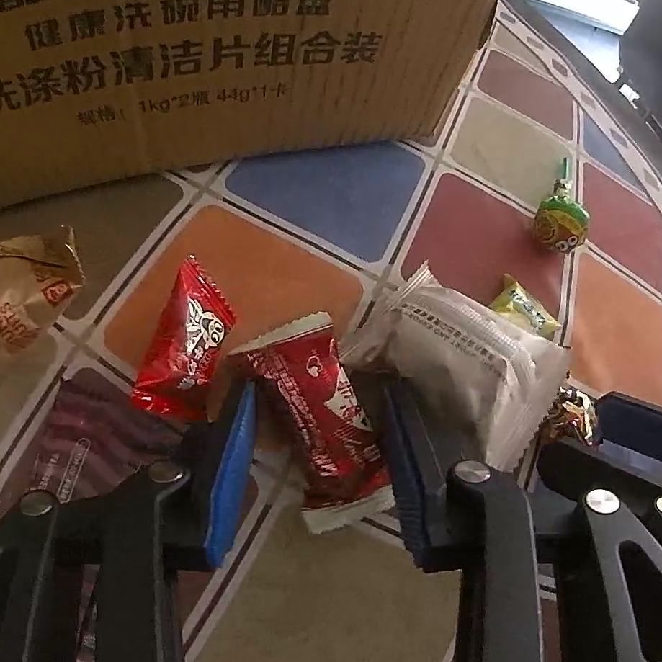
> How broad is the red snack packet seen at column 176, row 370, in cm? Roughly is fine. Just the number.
2
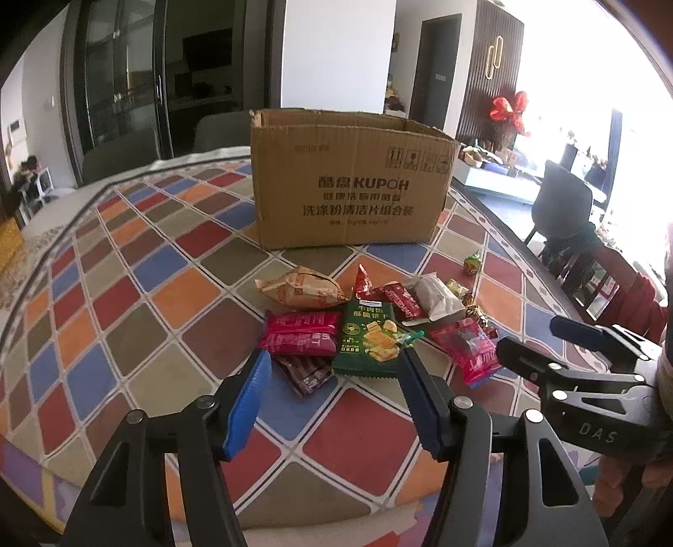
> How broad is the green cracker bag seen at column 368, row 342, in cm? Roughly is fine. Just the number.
4
